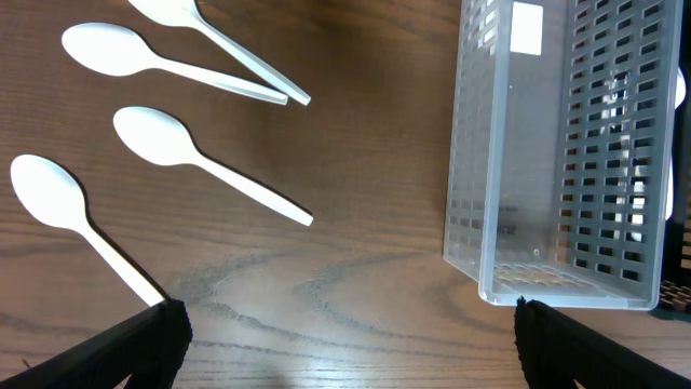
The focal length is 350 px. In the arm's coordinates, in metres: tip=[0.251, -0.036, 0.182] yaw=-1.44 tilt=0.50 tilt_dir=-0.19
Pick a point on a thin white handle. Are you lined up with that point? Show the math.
Thin white handle: at (243, 184)
Going straight down, the gripper lands at: (305, 240)
Gap right in the image ≈ -0.049 m
Gap up in the image ≈ 0.044 m
Image right, in the arm's axes = (cos(yaw), sin(yaw)) = (cos(-1.44), sin(-1.44)) = (0.130, -0.991)
Image up, in the arm's axes = (-sin(yaw), cos(yaw)) = (0.991, 0.130)
Move = gap right × image right + gap up × image up = -0.049 × (0.130, -0.991) + 0.044 × (0.991, 0.130) = (0.037, 0.054) m
Goal = tip + move = (0.251, -0.036) + (0.037, 0.054) = (0.288, 0.018) m
Length of the move = √(0.037² + 0.054²) = 0.065 m
Lined up (within 0.02 m)? 0.065 ≥ 0.02, so no
